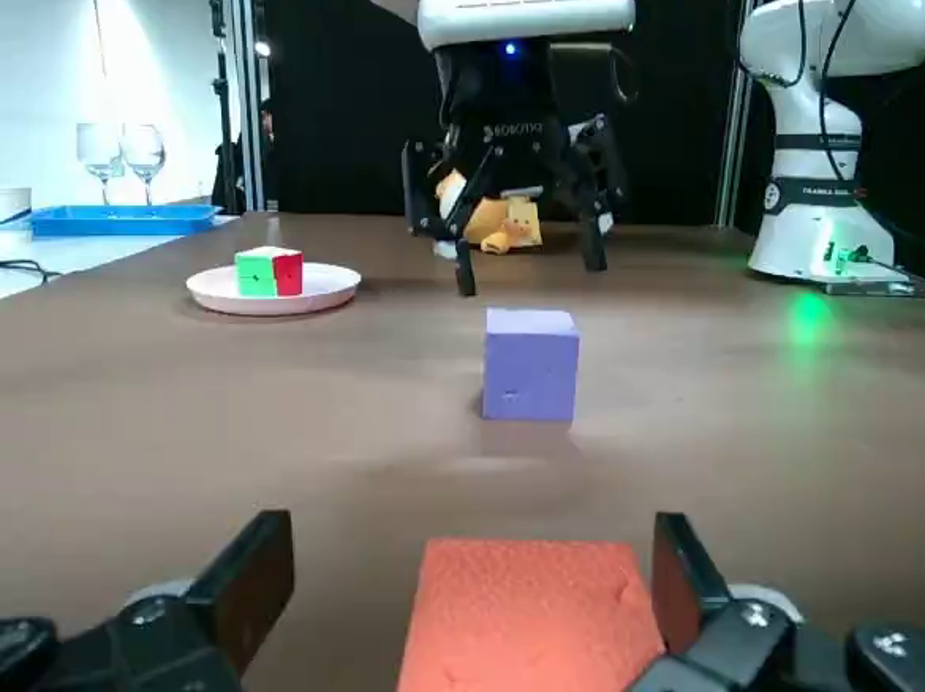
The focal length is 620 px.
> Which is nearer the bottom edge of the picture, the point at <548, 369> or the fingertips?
the fingertips
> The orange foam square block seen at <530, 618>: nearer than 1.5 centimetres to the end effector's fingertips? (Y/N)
N
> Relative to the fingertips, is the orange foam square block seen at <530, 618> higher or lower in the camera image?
lower
